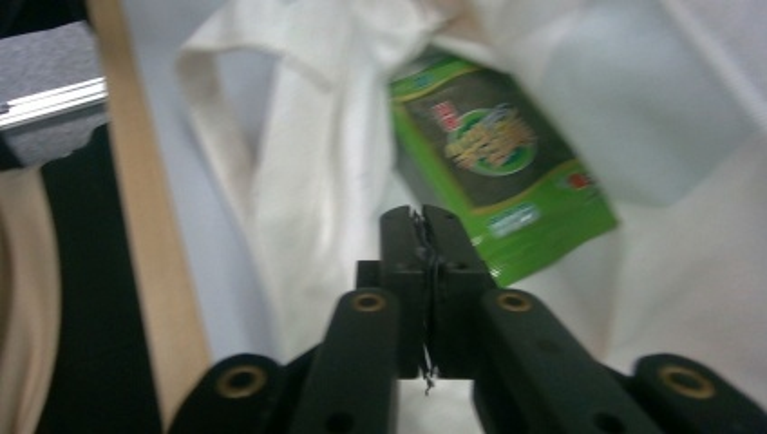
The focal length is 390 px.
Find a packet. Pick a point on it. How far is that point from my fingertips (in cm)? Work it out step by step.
Where the fingertips would meet: at (413, 239), depth ≈ 11.2 cm
Packet: at (501, 169), depth ≈ 23.4 cm
Forward = object depth − fingertip depth = 23.4 − 11.2 = 12.2 cm
Right of the fingertips ≈ 6.2 cm
Down from the fingertips ≈ -3.5 cm
Total distance = √(forward² + right² + down²) = √(12.2² + 6.2² + (-3.5)²) = 14.1 cm
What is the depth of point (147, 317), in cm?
22.5
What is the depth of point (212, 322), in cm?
21.7
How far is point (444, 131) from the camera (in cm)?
24.5
